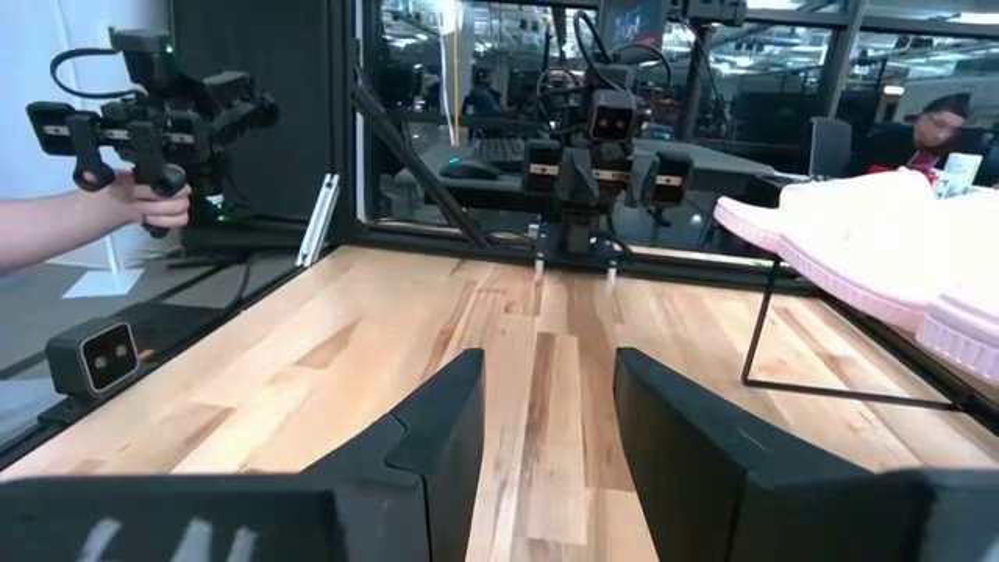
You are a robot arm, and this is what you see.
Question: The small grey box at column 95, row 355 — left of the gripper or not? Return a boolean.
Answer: true

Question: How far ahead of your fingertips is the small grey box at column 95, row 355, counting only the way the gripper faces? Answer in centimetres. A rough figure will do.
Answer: Looks like 22 centimetres.

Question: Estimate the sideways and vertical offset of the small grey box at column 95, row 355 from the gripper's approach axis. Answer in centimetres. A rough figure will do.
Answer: It's 31 centimetres left and 12 centimetres down.

